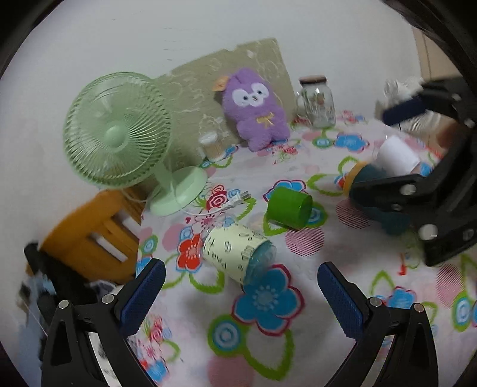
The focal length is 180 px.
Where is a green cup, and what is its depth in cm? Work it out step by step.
Position in the image: (289, 206)
Opposite edges: (284, 225), (295, 190)
Span in pixels = sqrt((295 - 284)^2 + (225 - 190)^2) = 37 px
Physical span: about 4.9 cm
Depth = focal length * physical span / span in pixels = 180 * 4.9 / 37 = 23.8 cm
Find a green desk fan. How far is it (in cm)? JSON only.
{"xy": [116, 131], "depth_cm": 22.1}
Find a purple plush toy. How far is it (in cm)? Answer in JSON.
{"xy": [249, 101], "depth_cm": 38.5}
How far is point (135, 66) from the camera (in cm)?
30.3
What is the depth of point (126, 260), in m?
0.618
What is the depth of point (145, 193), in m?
0.509
